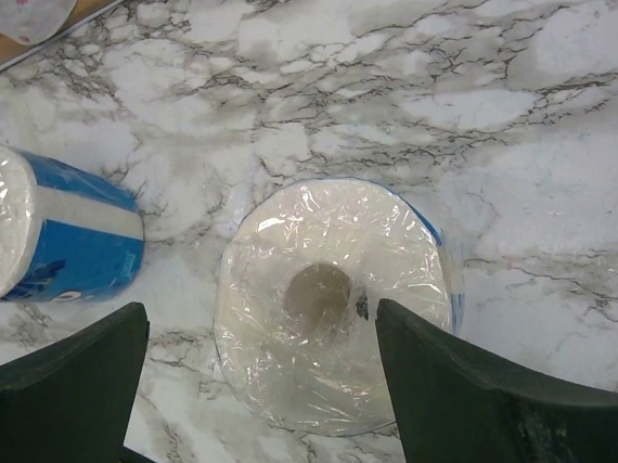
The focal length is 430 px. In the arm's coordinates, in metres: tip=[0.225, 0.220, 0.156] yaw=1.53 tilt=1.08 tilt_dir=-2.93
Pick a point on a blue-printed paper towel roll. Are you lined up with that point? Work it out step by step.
Blue-printed paper towel roll: pixel (63, 234)
Where the gripper would land if it went straight down: (299, 313)
Error right in the image ≈ -0.174 m
Error up in the image ≈ 0.055 m
Image right, in the arm's axes = (cos(yaw), sin(yaw)) = (cos(1.53), sin(1.53)) = (0.041, 0.999)
Image up, in the arm's axes = (-sin(yaw), cos(yaw)) = (-0.999, 0.041)
Move = error right · image right + error up · image up = -0.174 · (0.041, 0.999) + 0.055 · (-0.999, 0.041) = (-0.062, -0.172) m
New position = tip + move = (0.225, 0.220) + (-0.062, -0.172) = (0.163, 0.048) m
Distance to move = √((-0.062)² + (-0.172)²) = 0.183 m
Lined up (within 0.02 m)? 0.183 ≥ 0.02, so no
